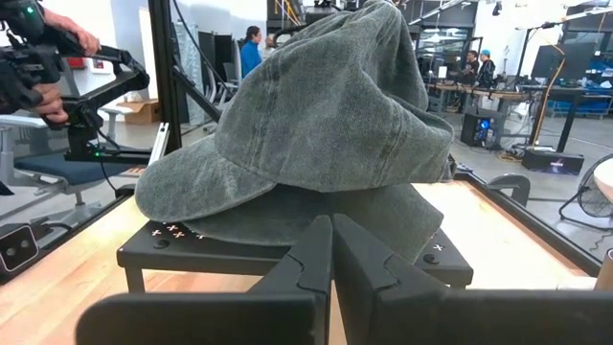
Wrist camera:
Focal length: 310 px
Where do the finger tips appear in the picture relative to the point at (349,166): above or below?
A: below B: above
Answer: A
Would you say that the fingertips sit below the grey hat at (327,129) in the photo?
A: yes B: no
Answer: A
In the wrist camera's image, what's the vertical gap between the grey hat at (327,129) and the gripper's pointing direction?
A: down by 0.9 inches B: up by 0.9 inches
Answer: B
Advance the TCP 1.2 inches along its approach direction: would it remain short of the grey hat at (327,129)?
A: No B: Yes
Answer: B
